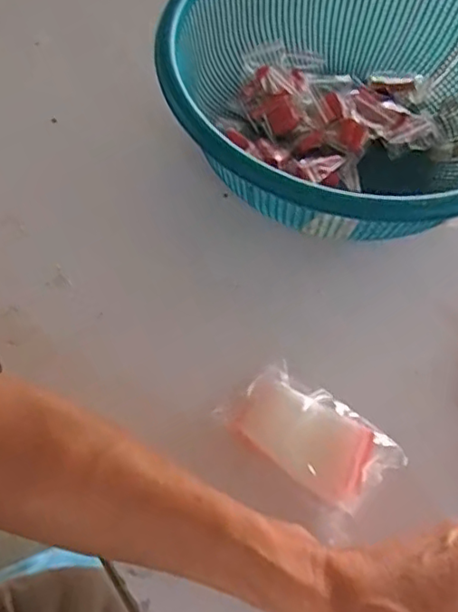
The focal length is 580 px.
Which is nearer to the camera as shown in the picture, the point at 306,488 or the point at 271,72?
the point at 306,488

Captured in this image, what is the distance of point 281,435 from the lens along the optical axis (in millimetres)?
377

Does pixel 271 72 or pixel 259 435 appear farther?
pixel 271 72

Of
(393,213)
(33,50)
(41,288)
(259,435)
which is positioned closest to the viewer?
(393,213)

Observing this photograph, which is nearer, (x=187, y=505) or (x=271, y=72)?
(x=187, y=505)

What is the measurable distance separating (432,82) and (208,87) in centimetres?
20.4

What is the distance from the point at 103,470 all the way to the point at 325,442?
139 millimetres

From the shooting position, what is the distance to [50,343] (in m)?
0.410

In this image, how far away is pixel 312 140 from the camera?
47.3 centimetres

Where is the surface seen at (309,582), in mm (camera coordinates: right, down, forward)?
(37, 130, 295)

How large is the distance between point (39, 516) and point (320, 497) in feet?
0.536

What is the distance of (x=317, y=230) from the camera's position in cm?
40.6

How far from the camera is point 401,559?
0.985 feet

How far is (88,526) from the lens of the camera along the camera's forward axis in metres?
0.322

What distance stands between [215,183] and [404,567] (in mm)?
291

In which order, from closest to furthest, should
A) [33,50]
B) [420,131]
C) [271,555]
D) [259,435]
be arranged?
1. [271,555]
2. [259,435]
3. [420,131]
4. [33,50]

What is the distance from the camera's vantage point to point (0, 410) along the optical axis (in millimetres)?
315

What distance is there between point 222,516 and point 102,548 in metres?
0.072

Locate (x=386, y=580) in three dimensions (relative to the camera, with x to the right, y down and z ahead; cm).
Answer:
(7.3, 12.7, 29.3)

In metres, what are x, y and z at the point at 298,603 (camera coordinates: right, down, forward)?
(0.032, 0.139, 0.293)

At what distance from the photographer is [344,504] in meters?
0.364

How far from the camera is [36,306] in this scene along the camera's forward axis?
418mm
